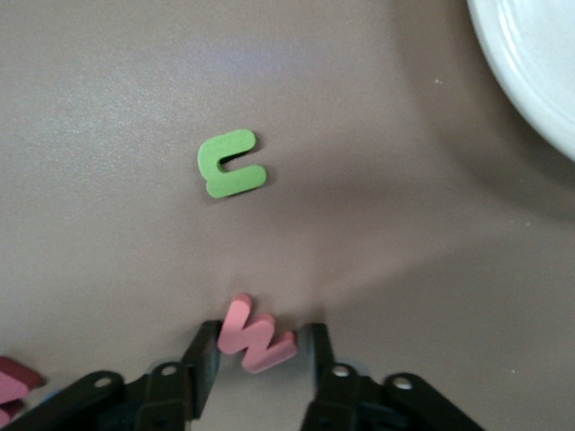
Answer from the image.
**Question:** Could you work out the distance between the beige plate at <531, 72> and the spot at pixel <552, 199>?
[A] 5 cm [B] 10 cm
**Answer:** A

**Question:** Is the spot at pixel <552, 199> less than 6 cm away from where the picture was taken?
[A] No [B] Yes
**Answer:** A

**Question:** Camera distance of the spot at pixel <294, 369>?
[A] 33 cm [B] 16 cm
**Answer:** B

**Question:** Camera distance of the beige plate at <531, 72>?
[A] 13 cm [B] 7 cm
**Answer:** A

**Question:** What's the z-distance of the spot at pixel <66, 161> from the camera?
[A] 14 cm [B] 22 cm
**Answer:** A

